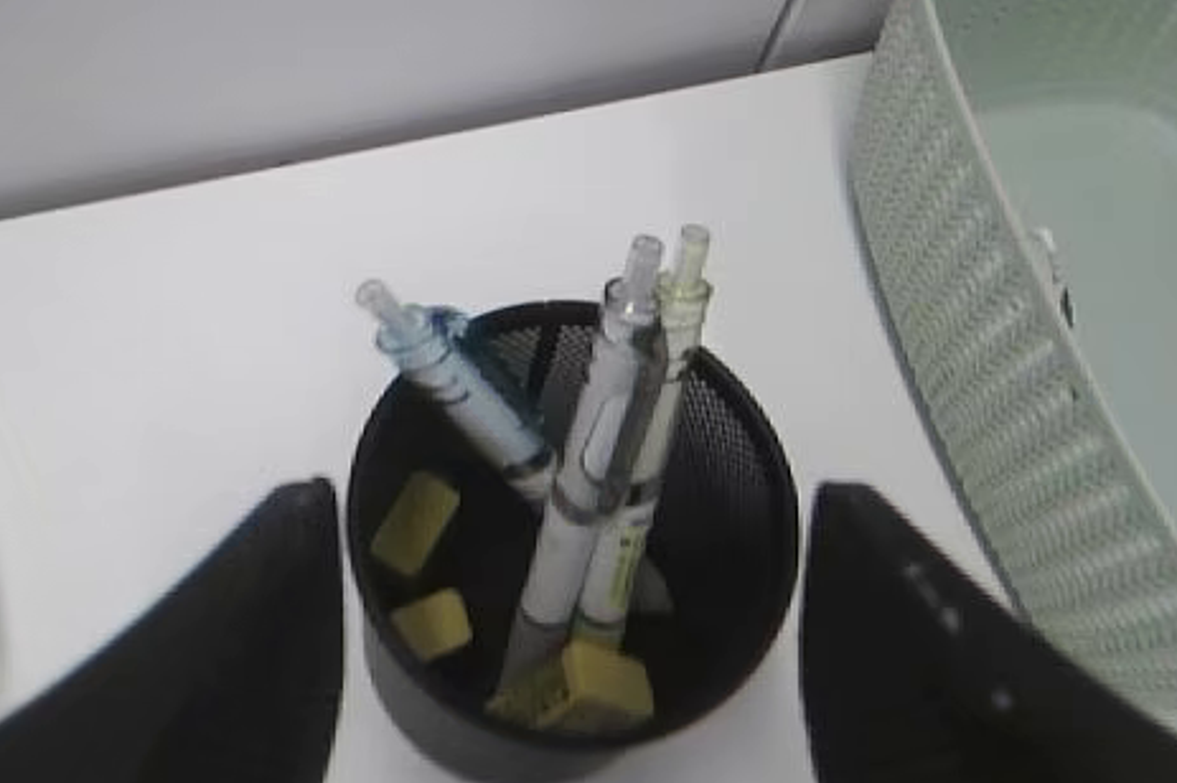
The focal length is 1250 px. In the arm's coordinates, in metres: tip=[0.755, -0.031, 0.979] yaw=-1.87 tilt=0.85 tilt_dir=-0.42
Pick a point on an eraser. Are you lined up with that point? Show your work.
Eraser: pixel (418, 522)
Spot straight below the gripper: (477, 723)
Gap right in the image ≈ -0.011 m
Gap up in the image ≈ 0.042 m
Image right, in the arm's axes = (cos(yaw), sin(yaw)) = (cos(-1.87), sin(-1.87)) = (-0.295, -0.956)
Image up, in the arm's axes = (-sin(yaw), cos(yaw)) = (0.956, -0.295)
Move = gap right × image right + gap up × image up = -0.011 × (-0.295, -0.956) + 0.042 × (0.956, -0.295) = (0.043, -0.002) m
Target = tip + move = (0.755, -0.031) + (0.043, -0.002) = (0.798, -0.033) m
Length of the move = √(0.043² + (-0.002)²) = 0.043 m
Lined up (within 0.02 m)? 0.043 ≥ 0.02, so no
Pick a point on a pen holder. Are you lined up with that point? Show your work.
Pen holder: pixel (723, 547)
Spot straight below the gripper: (477, 723)
Gap right in the image ≈ 0.052 m
Gap up in the image ≈ 0.037 m
Image right, in the arm's axes = (cos(yaw), sin(yaw)) = (cos(-1.87), sin(-1.87)) = (-0.295, -0.956)
Image up, in the arm's axes = (-sin(yaw), cos(yaw)) = (0.956, -0.295)
Move = gap right × image right + gap up × image up = 0.052 × (-0.295, -0.956) + 0.037 × (0.956, -0.295) = (0.020, -0.061) m
Target = tip + move = (0.755, -0.031) + (0.020, -0.061) = (0.775, -0.092) m
Length of the move = √(0.020² + (-0.061)²) = 0.064 m
Lined up (within 0.02 m)? 0.064 ≥ 0.02, so no
